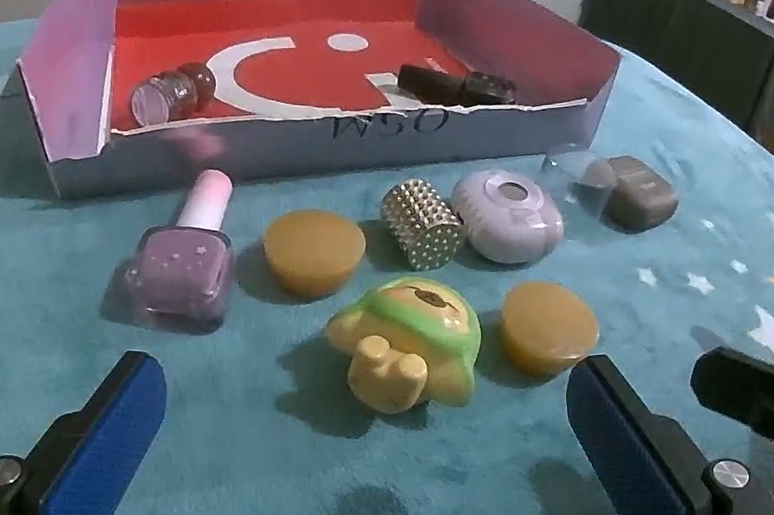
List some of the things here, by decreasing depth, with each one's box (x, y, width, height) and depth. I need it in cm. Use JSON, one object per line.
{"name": "black bottle", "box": [398, 64, 119, 42], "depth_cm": 33.7}
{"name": "gold studded cylinder", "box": [380, 178, 85, 93], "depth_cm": 20.7}
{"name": "round tan cap", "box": [262, 209, 104, 90], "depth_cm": 19.4}
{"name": "round tan cap", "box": [501, 281, 98, 96], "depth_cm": 17.8}
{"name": "purple nail polish bottle", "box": [127, 170, 106, 162], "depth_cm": 17.2}
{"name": "yellow green toy figurine", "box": [325, 276, 156, 138], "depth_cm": 14.8}

